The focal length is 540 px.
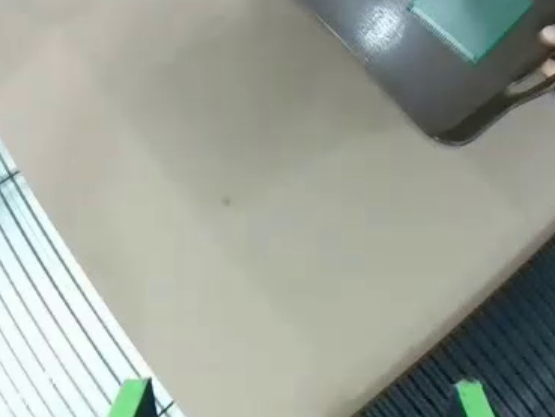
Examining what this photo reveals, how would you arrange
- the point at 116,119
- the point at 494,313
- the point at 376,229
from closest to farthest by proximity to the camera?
the point at 494,313 → the point at 376,229 → the point at 116,119

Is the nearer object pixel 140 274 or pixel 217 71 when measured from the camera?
pixel 140 274

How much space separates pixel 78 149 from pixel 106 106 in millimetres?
65

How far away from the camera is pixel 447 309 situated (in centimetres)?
57.1

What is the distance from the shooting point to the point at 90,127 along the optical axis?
2.124 ft

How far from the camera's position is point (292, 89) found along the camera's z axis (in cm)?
63.9

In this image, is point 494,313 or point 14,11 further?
point 14,11

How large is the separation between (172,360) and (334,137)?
1.036 ft

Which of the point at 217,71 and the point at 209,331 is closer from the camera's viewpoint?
the point at 209,331

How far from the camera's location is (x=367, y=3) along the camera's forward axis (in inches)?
17.89

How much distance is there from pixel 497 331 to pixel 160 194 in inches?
16.25

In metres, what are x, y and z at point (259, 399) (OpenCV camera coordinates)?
(-0.021, 0.209, 0.564)

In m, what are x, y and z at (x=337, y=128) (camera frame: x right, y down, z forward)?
(0.070, -0.094, 0.625)

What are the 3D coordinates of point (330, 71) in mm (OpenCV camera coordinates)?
(63, -167, 641)

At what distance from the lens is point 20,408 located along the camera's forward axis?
710 millimetres

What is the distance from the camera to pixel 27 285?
751mm

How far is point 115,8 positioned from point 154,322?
42.2 centimetres

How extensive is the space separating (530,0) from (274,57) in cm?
31.2

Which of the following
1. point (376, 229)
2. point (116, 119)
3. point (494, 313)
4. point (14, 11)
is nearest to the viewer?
point (494, 313)

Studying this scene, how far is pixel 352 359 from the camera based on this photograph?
56.7 centimetres

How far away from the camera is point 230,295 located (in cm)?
59.2

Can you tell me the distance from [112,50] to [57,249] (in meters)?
0.302

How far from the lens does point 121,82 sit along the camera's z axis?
657mm
